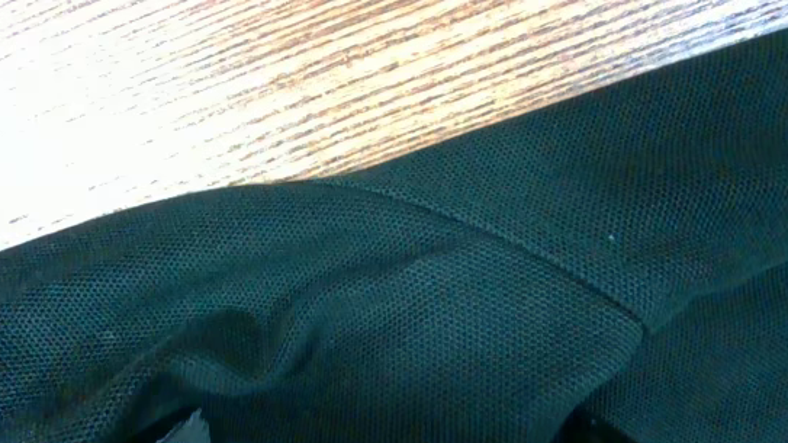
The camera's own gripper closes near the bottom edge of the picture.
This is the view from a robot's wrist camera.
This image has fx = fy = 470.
1. What would it take, sideways and vertically, for the arm to point at the dark garment at (588, 259) in metres? Format: JSON Count right and up as positive.
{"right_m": 0.035, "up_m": 0.037}
